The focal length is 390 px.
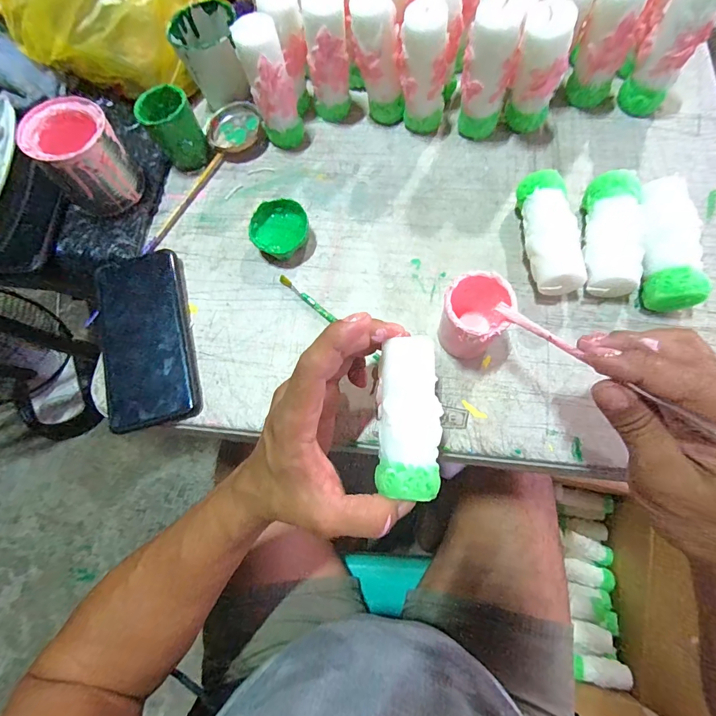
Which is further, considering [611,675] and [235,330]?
[611,675]

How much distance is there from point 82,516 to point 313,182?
3.832 ft

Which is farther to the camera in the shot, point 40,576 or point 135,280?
point 40,576

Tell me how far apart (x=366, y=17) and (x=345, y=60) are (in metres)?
0.045

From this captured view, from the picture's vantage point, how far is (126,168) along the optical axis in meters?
0.374

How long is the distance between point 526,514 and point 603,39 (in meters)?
0.492

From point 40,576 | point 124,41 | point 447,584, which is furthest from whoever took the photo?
point 40,576

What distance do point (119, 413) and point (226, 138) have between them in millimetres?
303

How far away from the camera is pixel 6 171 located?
1.255 ft

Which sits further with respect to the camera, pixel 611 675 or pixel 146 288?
pixel 611 675

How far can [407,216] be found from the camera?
1.253ft

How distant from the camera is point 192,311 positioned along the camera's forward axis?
361mm

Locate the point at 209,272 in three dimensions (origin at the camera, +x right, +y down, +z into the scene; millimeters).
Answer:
(-144, -82, 374)

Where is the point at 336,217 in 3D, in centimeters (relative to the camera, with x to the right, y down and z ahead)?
(-2.1, -14.0, 38.5)

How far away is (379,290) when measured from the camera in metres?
0.357

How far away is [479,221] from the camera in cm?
37.6

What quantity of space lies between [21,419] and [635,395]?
1.429 m

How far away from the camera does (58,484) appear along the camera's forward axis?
1078 mm

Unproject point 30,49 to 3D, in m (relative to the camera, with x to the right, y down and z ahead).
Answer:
(-0.343, -0.323, 0.404)

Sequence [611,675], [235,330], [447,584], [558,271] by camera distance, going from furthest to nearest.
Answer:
[611,675] > [447,584] > [235,330] > [558,271]

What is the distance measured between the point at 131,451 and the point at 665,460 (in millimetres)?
1198

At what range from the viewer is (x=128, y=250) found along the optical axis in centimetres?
38.0

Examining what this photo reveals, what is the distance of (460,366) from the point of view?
0.331m
